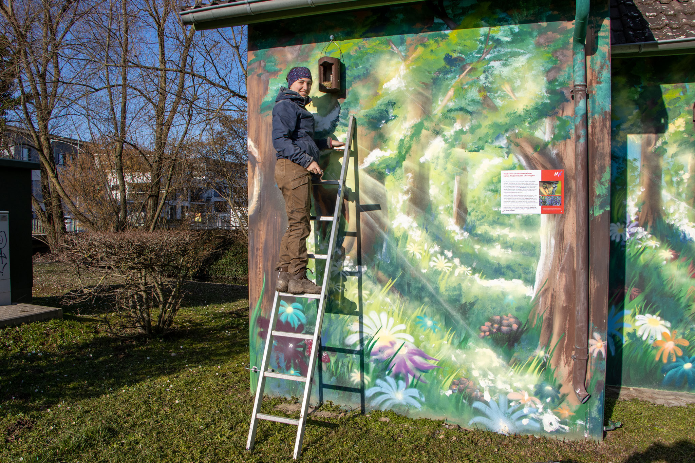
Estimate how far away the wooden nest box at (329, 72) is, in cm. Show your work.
Edges: (329, 56), (329, 93)
Physical span ≈ 34.9 cm
Span in the image = 93 - 56 = 37 px
Focal length ≈ 420 px
Depth = focal length × physical span / span in the image = 420 × 34.9 / 37 = 396.2 cm
